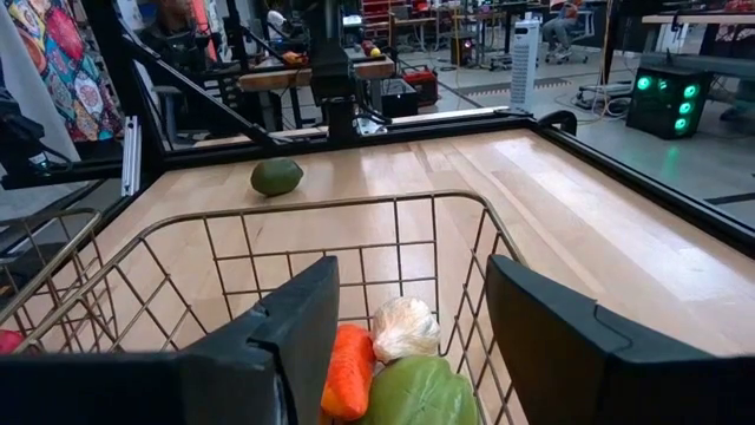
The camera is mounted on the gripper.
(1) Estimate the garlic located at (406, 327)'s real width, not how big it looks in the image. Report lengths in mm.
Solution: 41 millimeters
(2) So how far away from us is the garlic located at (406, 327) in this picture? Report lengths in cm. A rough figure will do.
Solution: 22 centimeters
